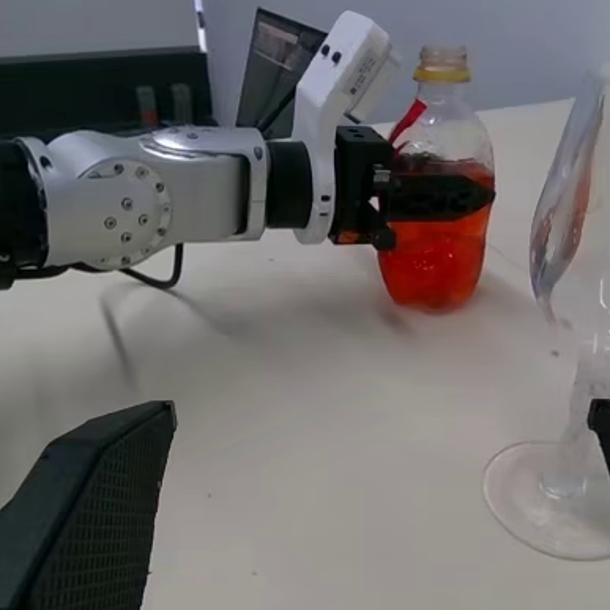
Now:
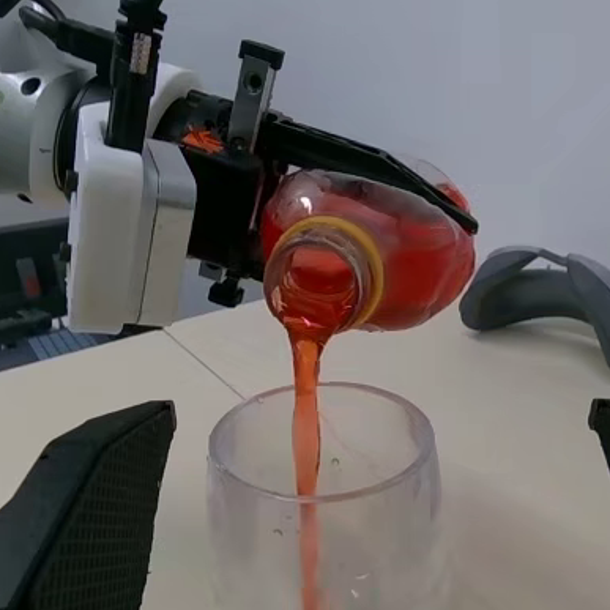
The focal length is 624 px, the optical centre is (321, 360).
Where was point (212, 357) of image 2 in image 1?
hidden
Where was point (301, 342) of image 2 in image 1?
moved
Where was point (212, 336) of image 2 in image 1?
hidden
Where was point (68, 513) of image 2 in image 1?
on the gripper
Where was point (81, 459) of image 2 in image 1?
on the gripper
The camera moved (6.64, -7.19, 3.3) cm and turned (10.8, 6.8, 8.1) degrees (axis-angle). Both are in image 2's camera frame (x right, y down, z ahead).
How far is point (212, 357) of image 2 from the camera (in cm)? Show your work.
In image 1: hidden, so can't triangulate
Depth by eye ≈ 64.2 cm
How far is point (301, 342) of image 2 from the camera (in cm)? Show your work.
In image 1: it moved, so can't triangulate
Depth by eye ≈ 17.3 cm
